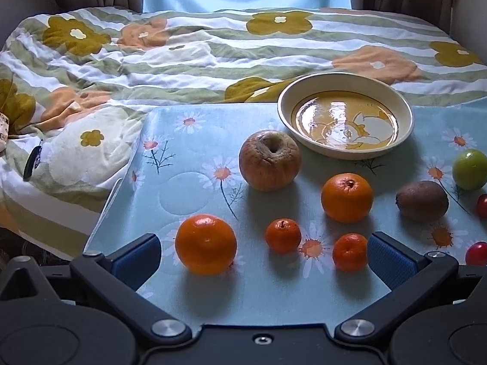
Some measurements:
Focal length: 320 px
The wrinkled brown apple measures 2.7 inches across.
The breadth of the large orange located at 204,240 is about 2.3 inches.
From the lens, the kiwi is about 12.8 inches away.
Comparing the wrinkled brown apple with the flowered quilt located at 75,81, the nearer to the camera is the wrinkled brown apple.
